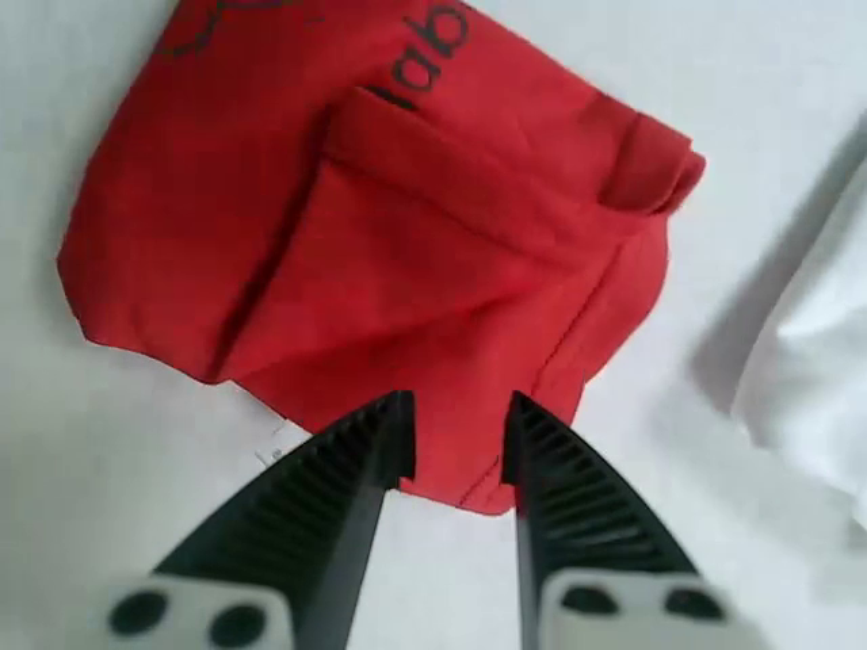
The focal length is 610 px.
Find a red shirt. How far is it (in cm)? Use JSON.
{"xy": [366, 245], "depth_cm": 18.1}
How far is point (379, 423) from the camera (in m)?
0.12
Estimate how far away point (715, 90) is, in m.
0.22
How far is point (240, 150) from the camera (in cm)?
18.0
